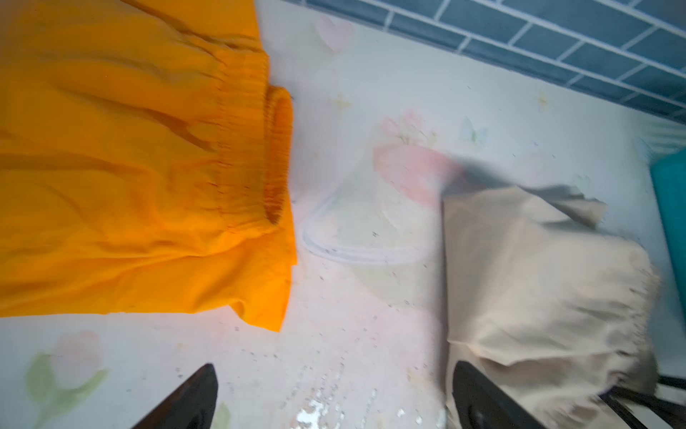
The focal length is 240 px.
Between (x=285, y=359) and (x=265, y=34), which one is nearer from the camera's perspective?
(x=285, y=359)

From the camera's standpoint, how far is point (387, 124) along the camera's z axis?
31.6cm

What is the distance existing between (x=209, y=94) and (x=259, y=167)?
2.87 inches

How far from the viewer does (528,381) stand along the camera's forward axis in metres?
0.271

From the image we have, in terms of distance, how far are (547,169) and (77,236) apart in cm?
56.5

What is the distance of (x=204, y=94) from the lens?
0.211 meters

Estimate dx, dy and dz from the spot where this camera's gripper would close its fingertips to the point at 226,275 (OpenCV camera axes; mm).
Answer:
(-101, -12, 132)

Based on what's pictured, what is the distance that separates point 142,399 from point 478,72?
1.836ft

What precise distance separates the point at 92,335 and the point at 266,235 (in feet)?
0.572

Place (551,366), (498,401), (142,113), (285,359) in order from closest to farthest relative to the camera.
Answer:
(498,401), (142,113), (285,359), (551,366)

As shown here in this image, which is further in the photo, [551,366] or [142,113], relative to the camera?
[551,366]

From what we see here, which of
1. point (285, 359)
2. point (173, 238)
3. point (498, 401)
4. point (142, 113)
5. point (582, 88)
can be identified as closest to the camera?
point (498, 401)

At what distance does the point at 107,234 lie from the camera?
0.193 meters

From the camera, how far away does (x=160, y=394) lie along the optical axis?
0.223 metres

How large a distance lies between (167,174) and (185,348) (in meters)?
0.152

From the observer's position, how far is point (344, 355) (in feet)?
0.865

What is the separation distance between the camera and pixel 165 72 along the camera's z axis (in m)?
0.201

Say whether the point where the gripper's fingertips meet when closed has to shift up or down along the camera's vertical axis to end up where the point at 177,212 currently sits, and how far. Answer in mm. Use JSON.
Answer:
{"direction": "up", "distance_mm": 66}

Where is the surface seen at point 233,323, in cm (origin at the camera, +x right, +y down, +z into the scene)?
(-10.2, 8.7, 24.3)

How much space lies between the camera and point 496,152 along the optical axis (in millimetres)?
350

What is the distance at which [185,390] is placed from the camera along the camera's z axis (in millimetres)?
76

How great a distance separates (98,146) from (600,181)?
647 mm

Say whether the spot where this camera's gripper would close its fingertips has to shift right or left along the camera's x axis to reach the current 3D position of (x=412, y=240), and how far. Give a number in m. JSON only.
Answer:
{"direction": "right", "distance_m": 0.097}

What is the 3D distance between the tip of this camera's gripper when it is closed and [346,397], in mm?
201

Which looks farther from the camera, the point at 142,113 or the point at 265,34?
the point at 265,34

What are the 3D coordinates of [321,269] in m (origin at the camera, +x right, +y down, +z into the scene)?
(-0.016, 0.041, 0.271)

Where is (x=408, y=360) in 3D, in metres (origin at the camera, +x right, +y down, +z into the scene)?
(0.086, 0.139, 0.279)
